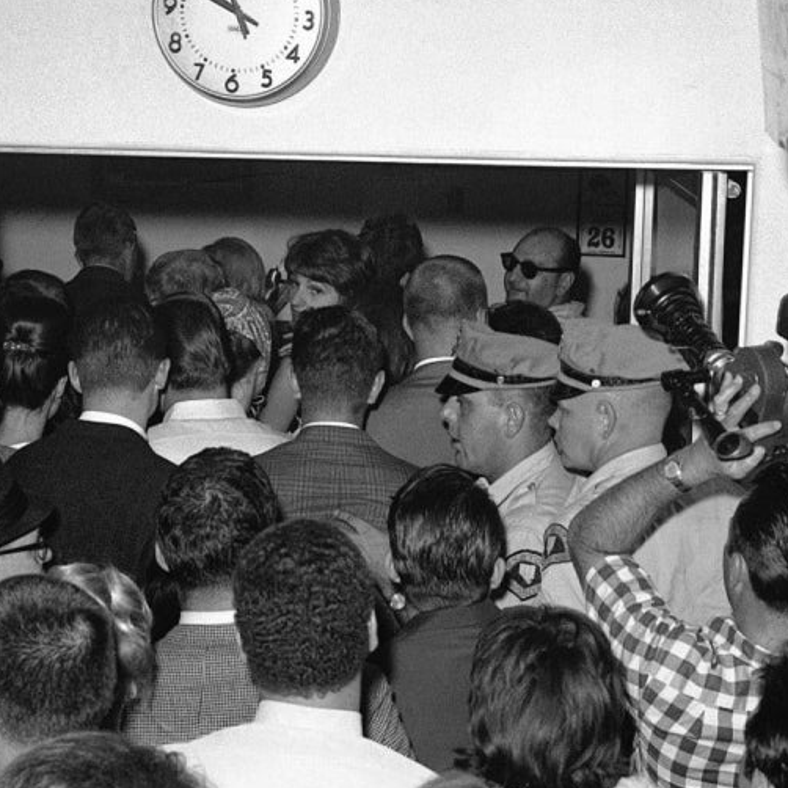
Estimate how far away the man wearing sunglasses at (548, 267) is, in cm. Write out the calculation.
Endpoints: (559, 228), (559, 318)
Real size ≈ 32.5 cm
Size in pixels = 318 − 228 = 90 px
Focal length ≈ 1780 px
Depth = focal length × real size / size in pixels = 1780 × 32.5 / 90 = 642.8 cm
